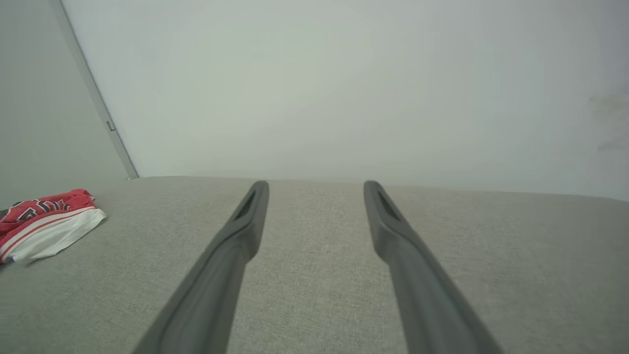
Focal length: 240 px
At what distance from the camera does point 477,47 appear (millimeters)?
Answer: 452 millimeters
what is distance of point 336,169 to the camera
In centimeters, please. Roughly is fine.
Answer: 65 centimeters
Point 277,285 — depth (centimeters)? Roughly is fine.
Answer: 25 centimeters
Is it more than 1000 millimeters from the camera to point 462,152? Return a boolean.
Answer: False
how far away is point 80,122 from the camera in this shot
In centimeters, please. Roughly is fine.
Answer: 75 centimeters
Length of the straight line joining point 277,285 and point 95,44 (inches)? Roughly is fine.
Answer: 38 inches
